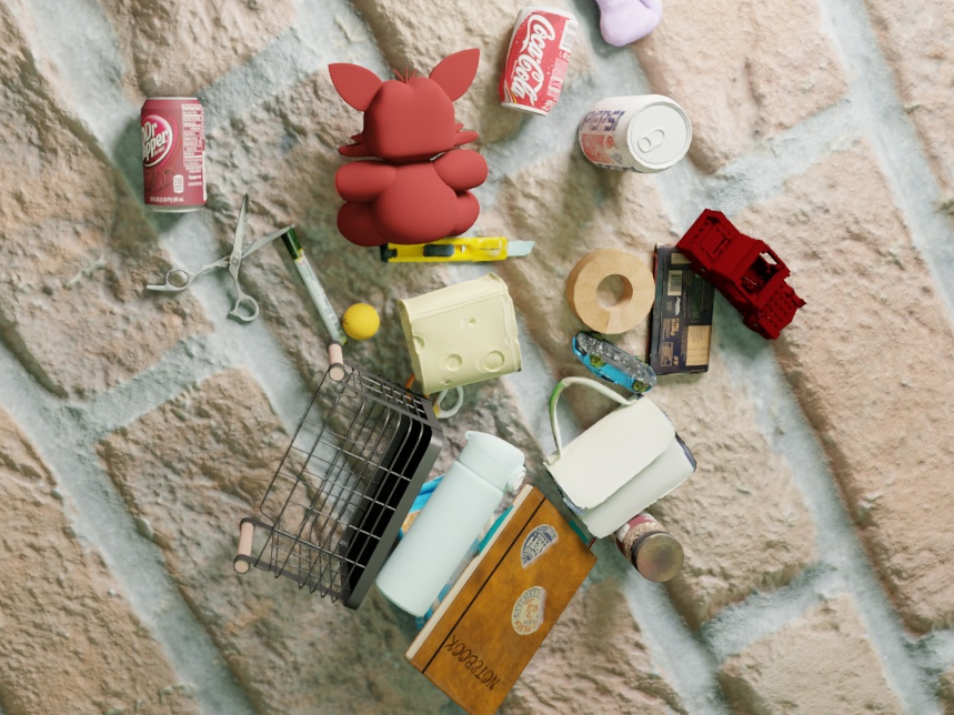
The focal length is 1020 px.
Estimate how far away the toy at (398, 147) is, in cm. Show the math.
Opposite edges: (444, 57), (444, 238)
Real size across the line of sight ≈ 18.7 cm
Size in pixels = 238 - 57 = 181 px
Depth = focal length * real size / size in pixels = 1020 * 18.7 / 181 = 105.4 cm
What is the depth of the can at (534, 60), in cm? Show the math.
Opposite edges: (550, 7), (525, 111)
Real size across the line of sight ≈ 11.2 cm
Size in pixels = sqrt((550 - 525)^2 + (111 - 7)^2) = 107 px
Depth = focal length * real size / size in pixels = 1020 * 11.2 / 107 = 106.8 cm
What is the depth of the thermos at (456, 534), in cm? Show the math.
Opposite edges: (505, 441), (400, 608)
Real size across the line of sight ≈ 21.3 cm
Size in pixels = sqrt((505 - 400)^2 + (608 - 441)^2) = 197 px
Depth = focal length * real size / size in pixels = 1020 * 21.3 / 197 = 110.3 cm
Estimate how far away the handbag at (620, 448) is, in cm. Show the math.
Opposite edges: (560, 381), (649, 505)
Real size across the line of sight ≈ 17.4 cm
Size in pixels = sqrt((649 - 560)^2 + (505 - 381)^2) = 153 px
Depth = focal length * real size / size in pixels = 1020 * 17.4 / 153 = 116.0 cm
